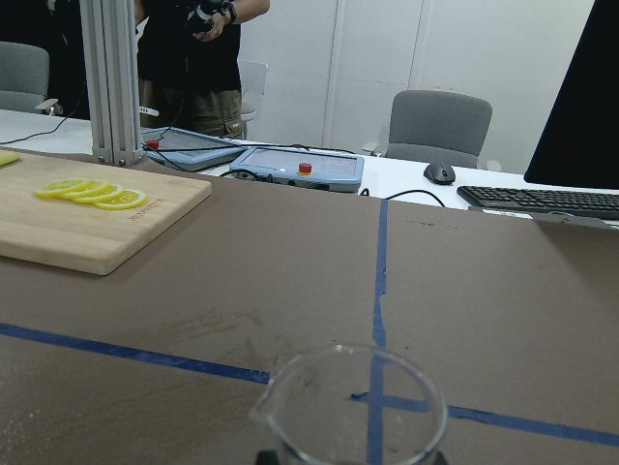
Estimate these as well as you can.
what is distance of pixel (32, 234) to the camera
410 mm

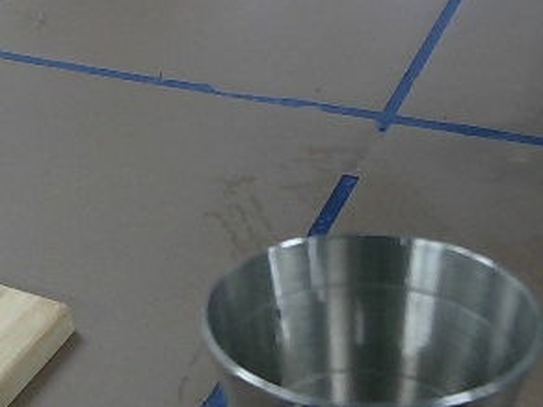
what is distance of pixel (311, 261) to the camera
236 mm

